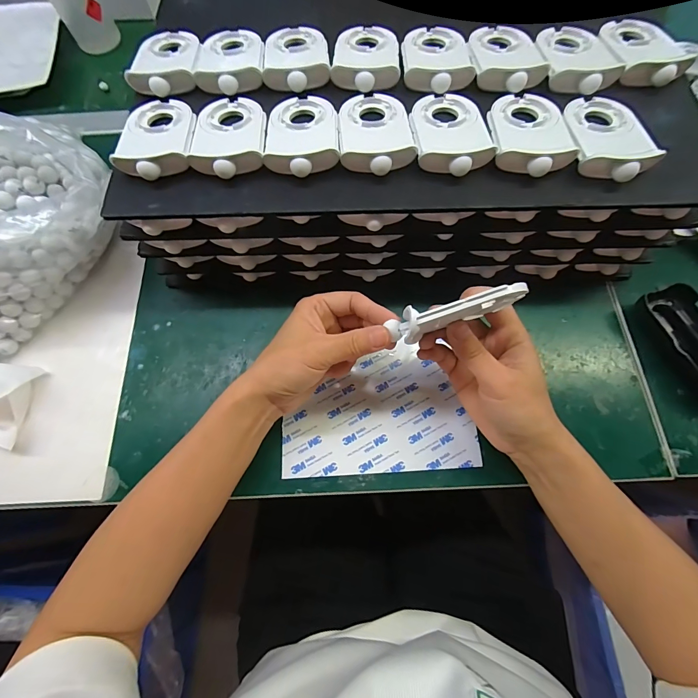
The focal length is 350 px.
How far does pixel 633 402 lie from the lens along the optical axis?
0.318 m

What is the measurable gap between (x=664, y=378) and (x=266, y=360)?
0.366 m

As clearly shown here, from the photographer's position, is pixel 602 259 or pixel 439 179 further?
pixel 602 259

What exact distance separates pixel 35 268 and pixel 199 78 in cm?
22.9

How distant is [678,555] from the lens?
23.9 cm

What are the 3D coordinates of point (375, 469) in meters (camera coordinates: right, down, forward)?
(0.024, 0.106, 0.304)

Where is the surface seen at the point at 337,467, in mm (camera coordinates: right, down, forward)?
(-10, 104, 305)

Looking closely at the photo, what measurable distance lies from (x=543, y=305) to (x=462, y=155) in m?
0.178

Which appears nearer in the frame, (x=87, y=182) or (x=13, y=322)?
(x=87, y=182)

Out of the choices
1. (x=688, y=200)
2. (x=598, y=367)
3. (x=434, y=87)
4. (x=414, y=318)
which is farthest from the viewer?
(x=598, y=367)

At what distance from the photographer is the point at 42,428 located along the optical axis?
1.071 feet

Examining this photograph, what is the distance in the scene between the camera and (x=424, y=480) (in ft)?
0.983

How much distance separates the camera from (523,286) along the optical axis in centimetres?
22.0

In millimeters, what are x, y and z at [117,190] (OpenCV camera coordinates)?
(-188, -129, 283)

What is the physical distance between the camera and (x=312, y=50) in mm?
318

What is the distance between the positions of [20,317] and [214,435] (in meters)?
0.253

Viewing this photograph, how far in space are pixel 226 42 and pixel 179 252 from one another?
20.7 cm

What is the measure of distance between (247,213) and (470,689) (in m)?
0.363

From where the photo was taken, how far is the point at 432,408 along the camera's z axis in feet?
1.054

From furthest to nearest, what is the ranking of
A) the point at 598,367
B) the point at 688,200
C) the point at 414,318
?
1. the point at 598,367
2. the point at 688,200
3. the point at 414,318

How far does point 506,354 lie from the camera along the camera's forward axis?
261 mm

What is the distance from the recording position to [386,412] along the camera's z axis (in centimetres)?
32.1

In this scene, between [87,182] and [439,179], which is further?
[87,182]
